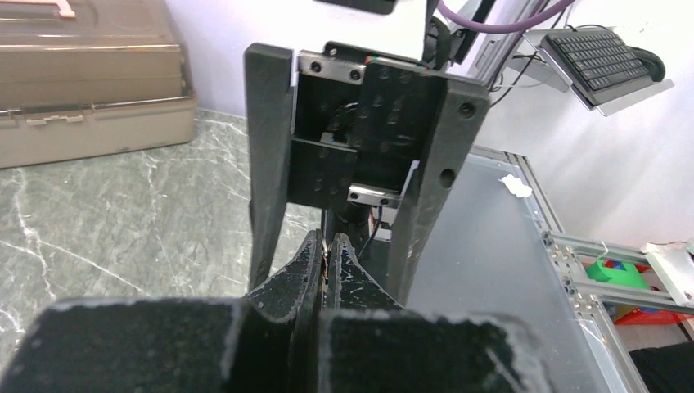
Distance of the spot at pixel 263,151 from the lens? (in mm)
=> about 167 mm
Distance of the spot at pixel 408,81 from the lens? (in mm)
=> about 168 mm
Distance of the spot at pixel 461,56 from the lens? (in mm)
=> about 521 mm
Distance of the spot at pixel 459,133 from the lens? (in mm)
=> about 164 mm
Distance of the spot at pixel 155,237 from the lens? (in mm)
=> about 560 mm
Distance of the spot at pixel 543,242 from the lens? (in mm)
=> about 801 mm
